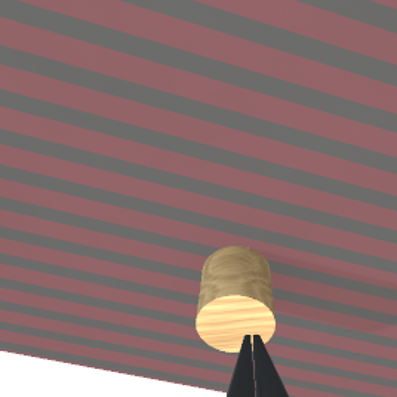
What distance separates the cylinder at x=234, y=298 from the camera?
16.4 cm
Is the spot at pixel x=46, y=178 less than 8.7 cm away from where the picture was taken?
no
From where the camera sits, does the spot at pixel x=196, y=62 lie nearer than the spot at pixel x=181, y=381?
yes
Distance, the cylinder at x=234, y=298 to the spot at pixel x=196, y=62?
9.2 cm
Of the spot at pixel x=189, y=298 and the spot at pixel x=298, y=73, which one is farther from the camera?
the spot at pixel x=189, y=298
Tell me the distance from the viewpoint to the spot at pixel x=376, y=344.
21.8 cm
